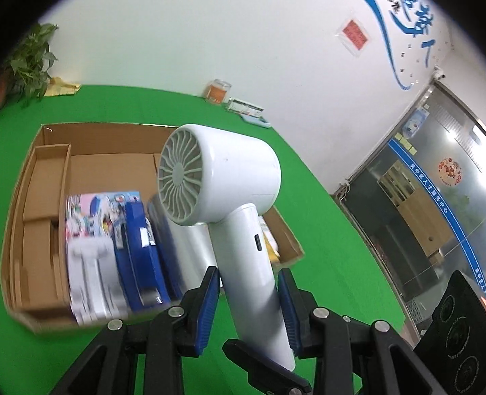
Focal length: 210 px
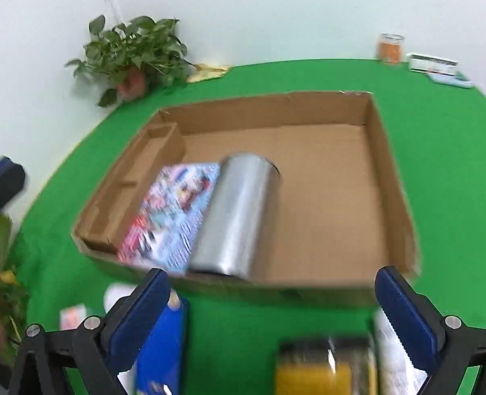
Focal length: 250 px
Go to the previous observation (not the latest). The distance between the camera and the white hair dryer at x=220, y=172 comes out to 0.09 m.
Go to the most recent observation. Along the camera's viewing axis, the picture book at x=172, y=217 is 0.32 m out.
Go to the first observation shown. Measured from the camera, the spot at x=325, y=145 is 1.55 m away.
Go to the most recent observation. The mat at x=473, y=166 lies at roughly 0.30 m from the camera.
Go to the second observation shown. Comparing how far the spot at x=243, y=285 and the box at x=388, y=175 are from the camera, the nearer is the spot at x=243, y=285.
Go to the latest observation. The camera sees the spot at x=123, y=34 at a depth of 0.68 m.
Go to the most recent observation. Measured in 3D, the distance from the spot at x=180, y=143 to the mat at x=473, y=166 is 0.55 m.
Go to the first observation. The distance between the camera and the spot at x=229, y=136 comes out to 0.10 m.
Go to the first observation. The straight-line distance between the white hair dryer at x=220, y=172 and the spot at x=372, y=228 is 2.62 m.
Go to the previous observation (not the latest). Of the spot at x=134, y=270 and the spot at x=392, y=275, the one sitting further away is the spot at x=392, y=275.
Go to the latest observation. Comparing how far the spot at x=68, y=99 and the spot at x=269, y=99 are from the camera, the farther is the spot at x=68, y=99.
